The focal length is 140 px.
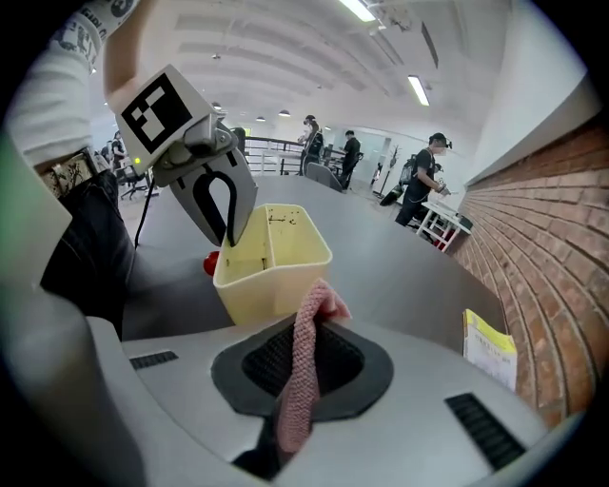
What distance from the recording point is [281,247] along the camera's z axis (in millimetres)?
224

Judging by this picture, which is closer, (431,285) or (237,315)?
(237,315)

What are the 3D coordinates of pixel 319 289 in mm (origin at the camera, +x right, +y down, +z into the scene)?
(9, 35, 98)

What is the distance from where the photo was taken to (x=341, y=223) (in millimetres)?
440

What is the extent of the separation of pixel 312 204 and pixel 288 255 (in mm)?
335

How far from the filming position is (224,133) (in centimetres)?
10.9

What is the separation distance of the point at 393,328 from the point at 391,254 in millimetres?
214

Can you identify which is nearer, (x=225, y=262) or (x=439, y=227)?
(x=225, y=262)

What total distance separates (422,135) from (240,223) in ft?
18.366

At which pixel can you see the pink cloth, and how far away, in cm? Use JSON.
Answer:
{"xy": [322, 307], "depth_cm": 9.4}

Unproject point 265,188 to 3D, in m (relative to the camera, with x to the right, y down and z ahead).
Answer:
(-0.181, -0.227, 0.593)

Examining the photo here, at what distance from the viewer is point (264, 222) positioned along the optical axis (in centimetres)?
19.9

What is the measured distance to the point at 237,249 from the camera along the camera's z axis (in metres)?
0.200

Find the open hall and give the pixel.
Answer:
(284,86)

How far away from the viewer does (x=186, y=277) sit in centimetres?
18.4

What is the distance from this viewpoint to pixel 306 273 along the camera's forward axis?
12.1cm

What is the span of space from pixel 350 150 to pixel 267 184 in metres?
2.995

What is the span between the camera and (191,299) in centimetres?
16.0

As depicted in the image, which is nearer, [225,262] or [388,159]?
[225,262]
